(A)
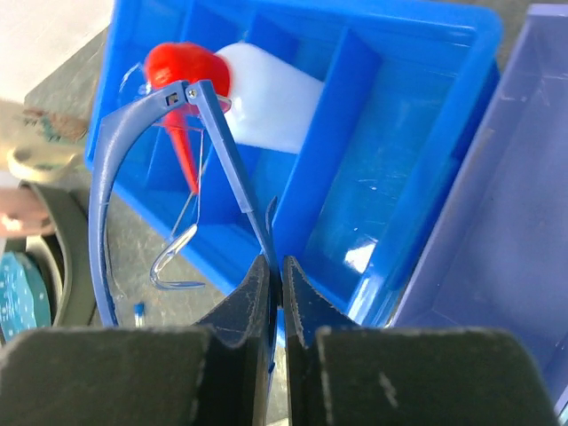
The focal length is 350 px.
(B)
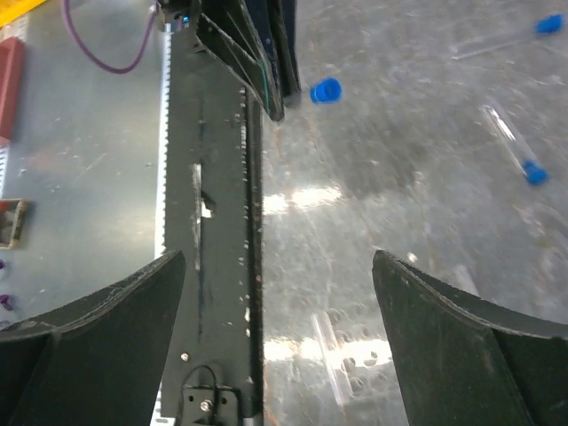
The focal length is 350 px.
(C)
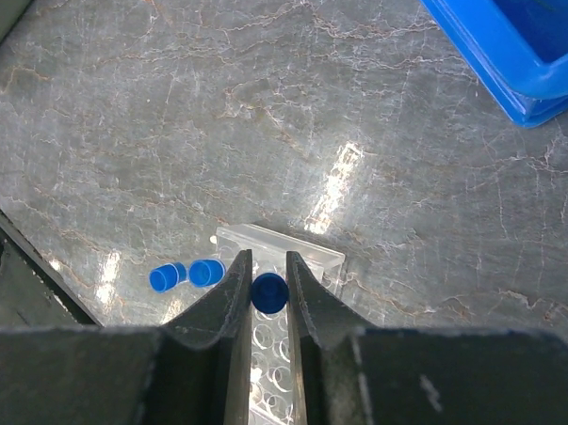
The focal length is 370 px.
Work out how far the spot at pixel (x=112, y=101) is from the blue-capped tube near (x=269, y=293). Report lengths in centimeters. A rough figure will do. approx. 30 cm
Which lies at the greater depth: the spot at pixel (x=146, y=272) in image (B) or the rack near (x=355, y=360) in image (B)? the rack near (x=355, y=360) in image (B)
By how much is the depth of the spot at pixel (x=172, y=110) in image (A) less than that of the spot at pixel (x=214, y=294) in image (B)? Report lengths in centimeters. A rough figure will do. 27 cm
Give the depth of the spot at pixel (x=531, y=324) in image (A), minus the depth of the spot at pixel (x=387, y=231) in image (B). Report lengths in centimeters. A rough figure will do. -12 cm
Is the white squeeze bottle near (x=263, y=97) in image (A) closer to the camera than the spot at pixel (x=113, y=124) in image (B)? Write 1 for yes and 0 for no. 1
